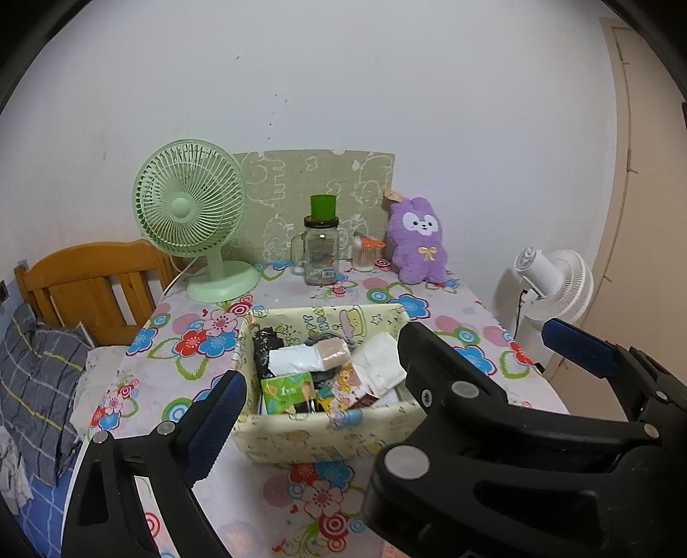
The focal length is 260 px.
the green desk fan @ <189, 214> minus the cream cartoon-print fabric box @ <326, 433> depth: 16.1 cm
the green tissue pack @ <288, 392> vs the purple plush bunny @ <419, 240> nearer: The green tissue pack
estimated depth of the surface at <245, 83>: 41.8 cm
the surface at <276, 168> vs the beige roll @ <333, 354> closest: The beige roll @ <333, 354>
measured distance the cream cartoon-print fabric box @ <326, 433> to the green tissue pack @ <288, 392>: 6.9 cm
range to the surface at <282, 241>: 64.6 cm
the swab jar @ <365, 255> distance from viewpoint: 61.0 cm
